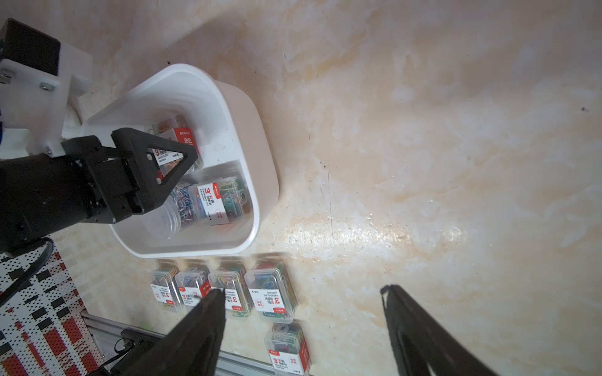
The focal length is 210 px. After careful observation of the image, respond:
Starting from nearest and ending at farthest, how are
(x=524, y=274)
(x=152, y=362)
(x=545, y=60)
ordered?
(x=152, y=362) < (x=545, y=60) < (x=524, y=274)

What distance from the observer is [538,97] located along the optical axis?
5.92 inches

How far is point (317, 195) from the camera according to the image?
23.2 cm

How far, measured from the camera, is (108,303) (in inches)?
20.09

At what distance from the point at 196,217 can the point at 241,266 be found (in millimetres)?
93

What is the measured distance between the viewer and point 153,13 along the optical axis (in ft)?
0.824

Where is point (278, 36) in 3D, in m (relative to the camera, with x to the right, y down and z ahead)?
(-0.023, -0.135, 0.205)

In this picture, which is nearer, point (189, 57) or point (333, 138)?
point (333, 138)

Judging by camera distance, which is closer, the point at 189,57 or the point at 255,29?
the point at 255,29

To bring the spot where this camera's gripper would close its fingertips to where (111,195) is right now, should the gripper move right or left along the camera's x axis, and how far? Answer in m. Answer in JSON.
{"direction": "left", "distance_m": 0.157}

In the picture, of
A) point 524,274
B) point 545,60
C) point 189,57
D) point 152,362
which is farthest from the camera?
point 189,57

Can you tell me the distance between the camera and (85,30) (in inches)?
11.84

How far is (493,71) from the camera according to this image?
0.156 meters

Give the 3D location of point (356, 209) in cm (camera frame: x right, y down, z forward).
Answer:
(5.7, 2.3, 22.0)

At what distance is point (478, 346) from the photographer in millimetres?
210

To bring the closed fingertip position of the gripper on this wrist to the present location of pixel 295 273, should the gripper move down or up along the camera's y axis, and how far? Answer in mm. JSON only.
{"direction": "down", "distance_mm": 56}

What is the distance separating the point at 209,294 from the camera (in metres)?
0.087

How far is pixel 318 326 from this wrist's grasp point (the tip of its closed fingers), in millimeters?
225

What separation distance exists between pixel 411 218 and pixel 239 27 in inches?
9.78

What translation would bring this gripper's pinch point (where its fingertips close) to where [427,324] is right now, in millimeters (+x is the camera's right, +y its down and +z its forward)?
(41, -7, -24)

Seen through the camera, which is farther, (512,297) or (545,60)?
(512,297)

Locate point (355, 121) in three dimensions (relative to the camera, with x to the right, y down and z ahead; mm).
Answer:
(50, -56, 198)

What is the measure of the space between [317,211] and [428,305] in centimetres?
14.5

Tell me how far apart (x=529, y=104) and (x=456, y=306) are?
0.577 ft

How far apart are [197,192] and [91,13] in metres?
0.281

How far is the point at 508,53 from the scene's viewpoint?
150 mm

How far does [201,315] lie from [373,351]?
0.867 ft
